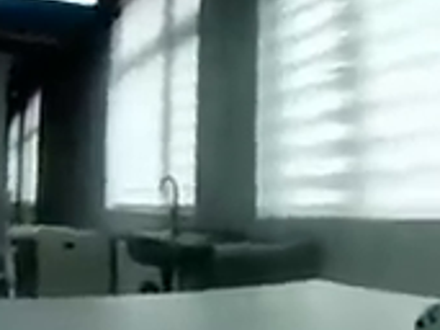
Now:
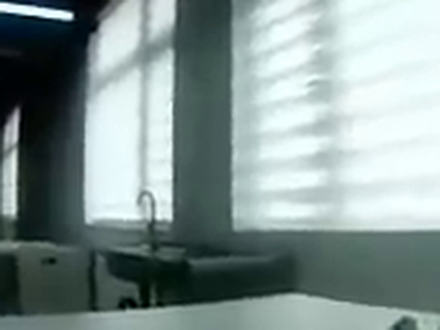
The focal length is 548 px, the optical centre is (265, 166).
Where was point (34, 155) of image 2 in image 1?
[56, 140]
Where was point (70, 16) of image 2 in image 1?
[93, 1]
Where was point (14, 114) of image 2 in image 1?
[35, 99]
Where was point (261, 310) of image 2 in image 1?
[284, 296]
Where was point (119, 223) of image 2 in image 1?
[141, 207]
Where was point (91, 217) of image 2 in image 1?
[112, 202]
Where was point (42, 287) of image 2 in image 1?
[62, 271]
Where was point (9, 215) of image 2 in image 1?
[28, 199]
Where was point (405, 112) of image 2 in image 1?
[432, 100]
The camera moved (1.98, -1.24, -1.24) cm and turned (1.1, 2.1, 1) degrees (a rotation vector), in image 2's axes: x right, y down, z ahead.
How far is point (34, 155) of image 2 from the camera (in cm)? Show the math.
Same point in image 1: (56, 140)
Lens distortion: too large to triangulate
Depth ≈ 519.4 cm
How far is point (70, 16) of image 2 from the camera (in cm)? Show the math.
Same point in image 1: (93, 1)
Lens distortion: too large to triangulate
Depth ≈ 421.2 cm
